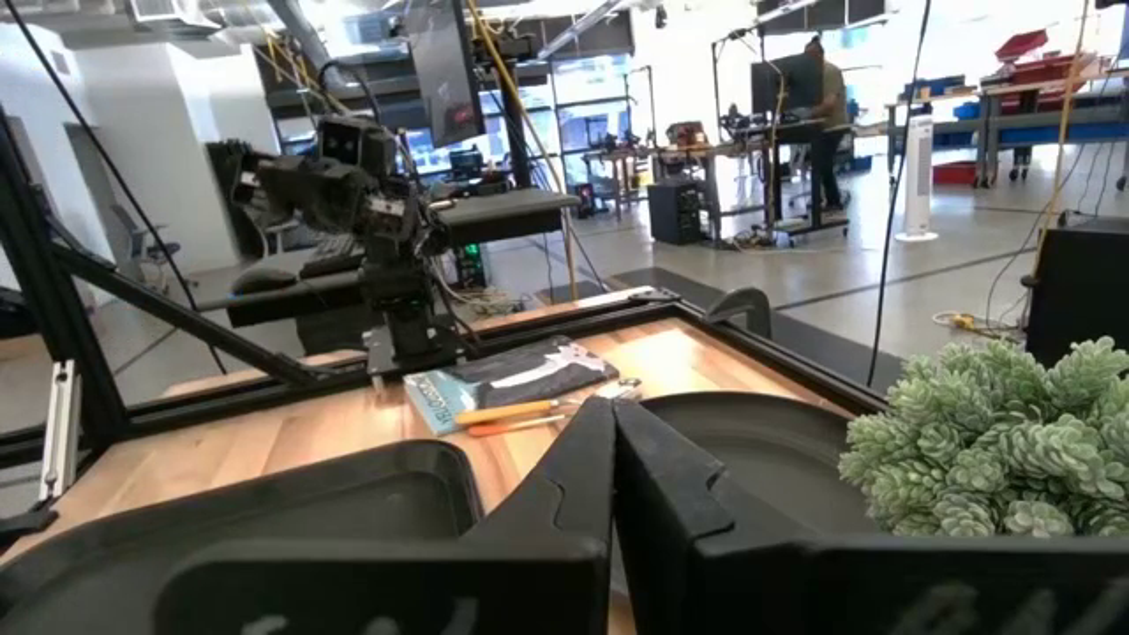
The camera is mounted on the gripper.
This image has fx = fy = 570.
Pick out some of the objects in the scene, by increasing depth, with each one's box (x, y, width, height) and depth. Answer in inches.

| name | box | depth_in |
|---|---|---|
| green artificial plant | [840, 337, 289, 201] | 10.4 |
| black tray | [0, 441, 483, 194] | 16.9 |
| black tray | [642, 392, 235, 142] | 17.9 |
| orange handled tool | [455, 400, 106, 27] | 23.0 |
| black computer mouse | [231, 268, 67, 27] | 43.6 |
| computer monitor | [404, 0, 81, 148] | 46.5 |
| black computer tower | [1027, 217, 102, 150] | 76.8 |
| red plastic bin | [1011, 53, 83, 32] | 168.8 |
| computer monitor | [751, 55, 73, 60] | 175.6 |
| white tower fan | [896, 116, 42, 126] | 177.4 |
| red plastic bin | [995, 30, 53, 34] | 179.3 |
| black computer tower | [647, 180, 60, 65] | 205.5 |
| red plastic bin | [933, 161, 43, 24] | 223.8 |

